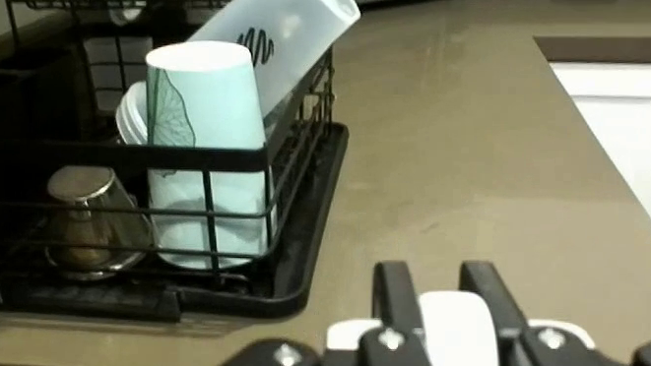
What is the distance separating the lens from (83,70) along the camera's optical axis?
27.27 inches

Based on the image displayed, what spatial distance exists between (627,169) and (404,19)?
47.4cm

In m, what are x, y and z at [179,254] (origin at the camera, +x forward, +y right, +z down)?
(0.453, -0.092, 0.045)

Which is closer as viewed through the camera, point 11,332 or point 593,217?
point 11,332

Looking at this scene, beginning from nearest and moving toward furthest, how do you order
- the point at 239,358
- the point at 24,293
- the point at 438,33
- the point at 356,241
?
the point at 239,358 < the point at 24,293 < the point at 356,241 < the point at 438,33

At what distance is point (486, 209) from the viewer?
0.623 meters

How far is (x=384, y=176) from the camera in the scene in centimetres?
69.5

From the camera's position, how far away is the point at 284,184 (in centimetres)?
49.6

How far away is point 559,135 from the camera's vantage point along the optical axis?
0.782 metres

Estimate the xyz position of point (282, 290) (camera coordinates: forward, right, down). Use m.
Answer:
(0.493, -0.030, 0.075)

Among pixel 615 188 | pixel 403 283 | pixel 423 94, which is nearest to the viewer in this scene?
pixel 403 283

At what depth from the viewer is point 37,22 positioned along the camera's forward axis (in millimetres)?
752

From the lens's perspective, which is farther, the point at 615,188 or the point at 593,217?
the point at 615,188

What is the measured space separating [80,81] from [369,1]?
2.358 feet

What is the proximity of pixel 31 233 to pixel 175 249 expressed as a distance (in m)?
0.121

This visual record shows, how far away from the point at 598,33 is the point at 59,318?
85.3 centimetres

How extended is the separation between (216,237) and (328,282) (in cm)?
9.4

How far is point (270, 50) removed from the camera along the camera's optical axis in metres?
0.507

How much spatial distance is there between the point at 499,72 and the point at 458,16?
1.082 ft

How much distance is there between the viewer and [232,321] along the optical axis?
0.461 metres

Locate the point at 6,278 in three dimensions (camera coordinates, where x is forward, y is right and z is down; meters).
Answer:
(0.487, -0.219, 0.066)

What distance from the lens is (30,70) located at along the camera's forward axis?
571 millimetres

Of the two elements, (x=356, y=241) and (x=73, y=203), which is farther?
(x=356, y=241)
